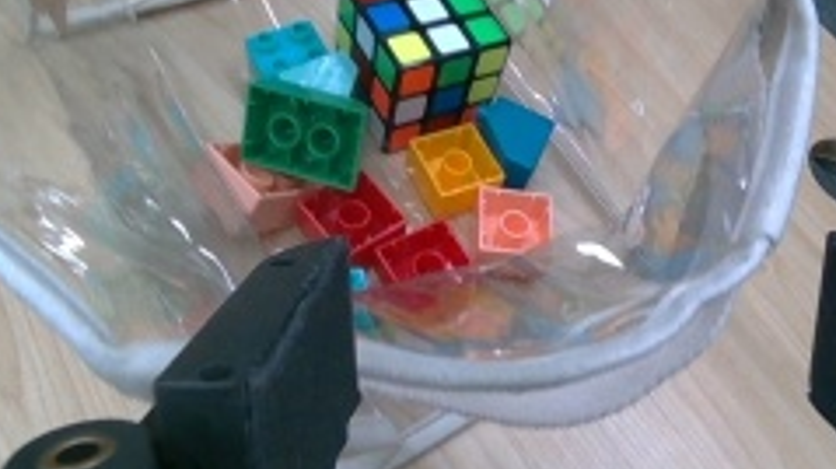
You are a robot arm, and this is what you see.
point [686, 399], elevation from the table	0 cm
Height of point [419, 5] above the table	6 cm
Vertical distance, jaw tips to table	19 cm
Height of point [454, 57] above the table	6 cm
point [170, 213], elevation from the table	0 cm
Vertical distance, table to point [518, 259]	2 cm
